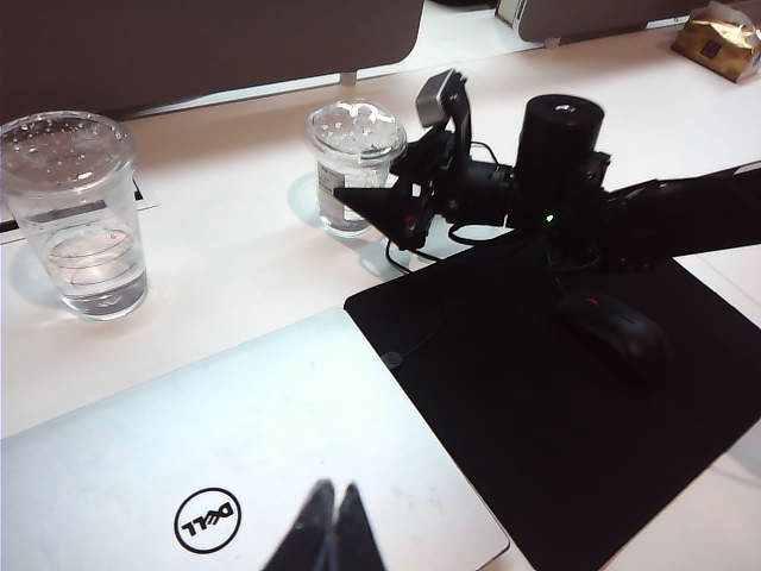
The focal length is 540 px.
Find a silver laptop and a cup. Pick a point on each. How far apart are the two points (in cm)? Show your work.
Silver laptop: pixel (112, 484), depth ≈ 34.8 cm
Cup: pixel (67, 187), depth ≈ 34.6 cm
Gap in the image plane ≈ 19.2 cm
Depth gap = 34.8 - 34.6 = 0.2 cm
Distance = sqrt(gap in the image plane^2 + depth gap^2) = sqrt(19.2^2 + 0.2^2) = 19.2 cm
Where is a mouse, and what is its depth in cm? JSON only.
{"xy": [596, 314], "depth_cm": 50.0}
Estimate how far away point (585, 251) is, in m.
0.446
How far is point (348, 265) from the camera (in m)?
0.533
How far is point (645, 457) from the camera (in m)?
0.436
